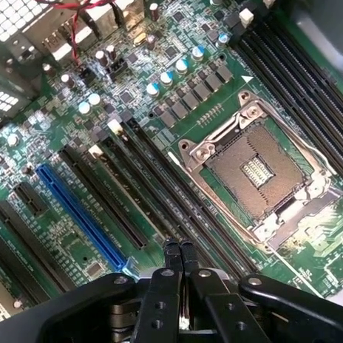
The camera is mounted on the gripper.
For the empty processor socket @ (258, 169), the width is 58 mm.
